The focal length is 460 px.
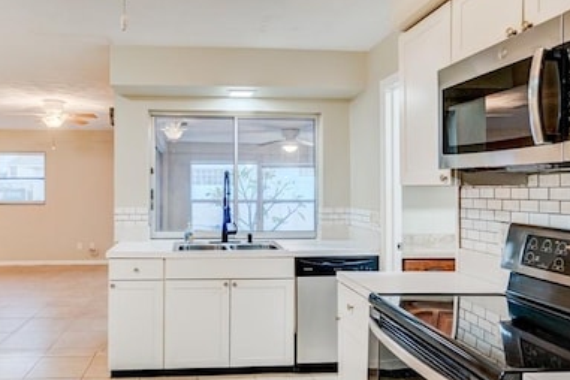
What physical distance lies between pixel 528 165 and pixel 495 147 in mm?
141

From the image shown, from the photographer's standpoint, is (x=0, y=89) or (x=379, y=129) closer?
(x=379, y=129)

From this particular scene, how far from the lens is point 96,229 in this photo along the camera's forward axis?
7.42 metres

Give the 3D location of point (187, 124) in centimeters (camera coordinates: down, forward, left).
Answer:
(-59, 405, 89)

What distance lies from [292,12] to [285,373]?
2.43m

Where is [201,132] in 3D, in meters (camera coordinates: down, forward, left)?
(-0.53, 4.09, 0.77)

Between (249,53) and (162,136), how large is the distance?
3.60ft

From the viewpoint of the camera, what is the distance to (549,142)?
131 centimetres

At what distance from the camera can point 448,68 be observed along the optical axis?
6.13 ft

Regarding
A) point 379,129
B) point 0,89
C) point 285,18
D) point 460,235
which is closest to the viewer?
point 460,235

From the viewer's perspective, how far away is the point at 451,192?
3.56 meters

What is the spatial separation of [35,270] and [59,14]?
5507 mm

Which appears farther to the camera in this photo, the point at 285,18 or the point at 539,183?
the point at 285,18

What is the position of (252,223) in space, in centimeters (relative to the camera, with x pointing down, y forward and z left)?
(30, 413, 31)

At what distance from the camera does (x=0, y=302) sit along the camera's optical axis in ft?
16.2

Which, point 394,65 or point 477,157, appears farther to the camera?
point 394,65

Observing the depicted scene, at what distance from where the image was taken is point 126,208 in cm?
364

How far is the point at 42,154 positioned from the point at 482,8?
7.31 m

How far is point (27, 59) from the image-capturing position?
3563mm

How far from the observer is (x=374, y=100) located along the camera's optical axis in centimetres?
360

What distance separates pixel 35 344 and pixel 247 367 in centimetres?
189

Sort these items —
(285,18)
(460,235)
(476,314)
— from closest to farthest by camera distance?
(476,314)
(460,235)
(285,18)

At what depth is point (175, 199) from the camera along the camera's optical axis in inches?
160
